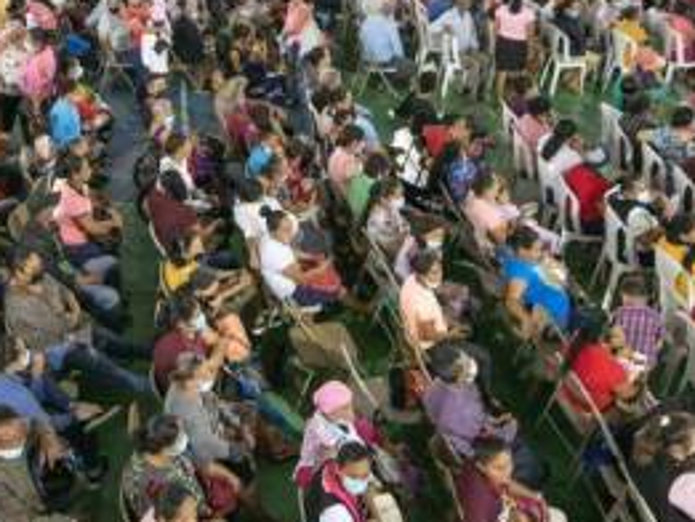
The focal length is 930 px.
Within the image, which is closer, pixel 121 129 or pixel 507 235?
pixel 507 235

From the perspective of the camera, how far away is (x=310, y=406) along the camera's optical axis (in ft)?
17.7

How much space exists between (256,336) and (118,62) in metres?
4.48

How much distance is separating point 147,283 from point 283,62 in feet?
10.9

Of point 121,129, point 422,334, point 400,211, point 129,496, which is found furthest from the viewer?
point 121,129

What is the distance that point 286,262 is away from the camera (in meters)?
5.09

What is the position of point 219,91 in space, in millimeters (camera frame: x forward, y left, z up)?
(7631, 1066, 1400)

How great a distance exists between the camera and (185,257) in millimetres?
4796

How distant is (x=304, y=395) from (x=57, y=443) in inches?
71.5

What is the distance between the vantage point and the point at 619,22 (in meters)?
9.97

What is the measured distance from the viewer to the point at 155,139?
6160mm

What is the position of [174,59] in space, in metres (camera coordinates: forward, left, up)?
(8.99, 1.71, 1.98)

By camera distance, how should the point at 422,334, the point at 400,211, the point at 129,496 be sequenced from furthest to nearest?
the point at 400,211 → the point at 422,334 → the point at 129,496

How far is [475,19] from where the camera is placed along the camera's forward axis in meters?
9.86

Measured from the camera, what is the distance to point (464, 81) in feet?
32.2

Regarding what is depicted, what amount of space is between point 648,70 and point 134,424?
22.8ft

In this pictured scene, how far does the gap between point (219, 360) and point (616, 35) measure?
685cm

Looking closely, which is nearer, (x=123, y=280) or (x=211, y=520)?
(x=211, y=520)

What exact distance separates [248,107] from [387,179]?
5.42ft

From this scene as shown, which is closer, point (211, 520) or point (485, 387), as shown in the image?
point (211, 520)

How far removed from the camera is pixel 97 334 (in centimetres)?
514

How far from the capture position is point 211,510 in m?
3.81

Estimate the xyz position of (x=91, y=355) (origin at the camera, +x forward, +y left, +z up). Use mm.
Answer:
(4664, 1316, -489)
